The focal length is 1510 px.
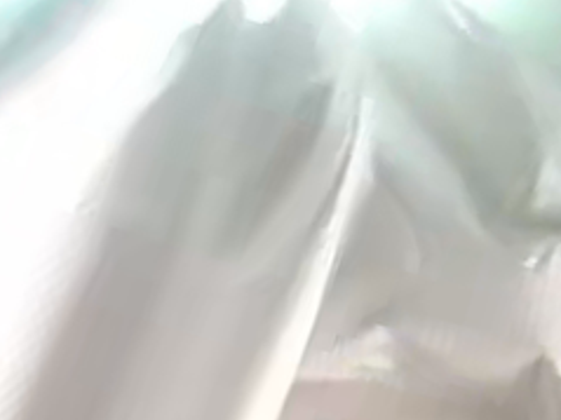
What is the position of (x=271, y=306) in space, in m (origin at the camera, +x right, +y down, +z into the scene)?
(-0.002, 0.023, 0.367)

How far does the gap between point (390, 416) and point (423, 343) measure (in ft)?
0.079

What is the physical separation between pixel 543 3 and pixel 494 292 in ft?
0.438

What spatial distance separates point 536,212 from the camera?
0.396 meters

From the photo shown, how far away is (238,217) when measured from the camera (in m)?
0.392

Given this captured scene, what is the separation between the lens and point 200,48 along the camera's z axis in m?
0.428

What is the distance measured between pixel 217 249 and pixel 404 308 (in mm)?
54

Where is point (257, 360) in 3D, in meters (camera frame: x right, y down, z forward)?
(-0.006, 0.036, 0.360)

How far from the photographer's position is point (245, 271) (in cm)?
37.9

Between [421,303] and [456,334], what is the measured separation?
1.1cm

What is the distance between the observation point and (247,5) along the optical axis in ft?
1.424

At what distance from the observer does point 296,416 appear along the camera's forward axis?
388mm

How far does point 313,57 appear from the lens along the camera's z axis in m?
0.425

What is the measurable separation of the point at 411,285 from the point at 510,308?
24 millimetres

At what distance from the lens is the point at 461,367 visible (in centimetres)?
37.1

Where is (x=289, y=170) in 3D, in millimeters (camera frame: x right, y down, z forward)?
(2, -10, 394)

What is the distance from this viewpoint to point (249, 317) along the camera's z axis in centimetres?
36.8
